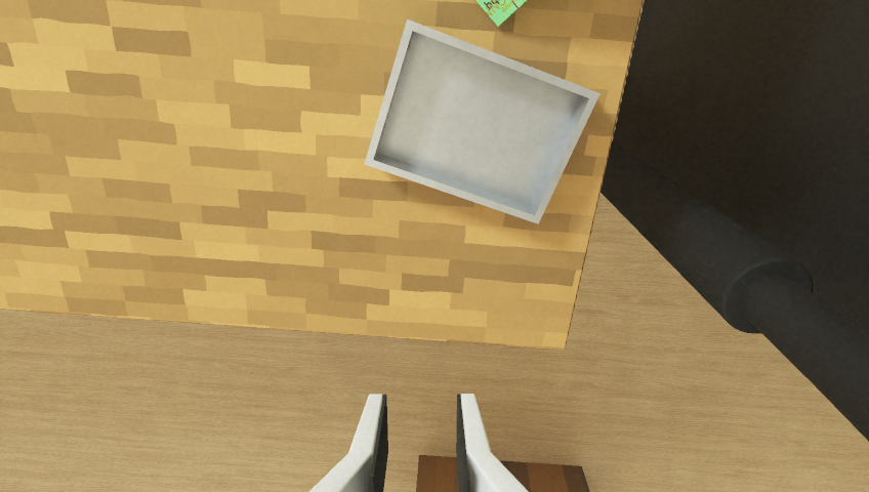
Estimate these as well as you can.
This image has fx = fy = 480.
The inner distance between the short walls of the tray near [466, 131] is 15.7 centimeters.
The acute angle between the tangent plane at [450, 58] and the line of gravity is 90°.
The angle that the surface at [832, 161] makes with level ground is 90°.
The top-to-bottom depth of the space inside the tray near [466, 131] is 2.8 centimeters.
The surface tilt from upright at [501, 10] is 50°.
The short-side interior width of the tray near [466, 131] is 11.1 centimeters.
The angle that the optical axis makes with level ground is 66°.
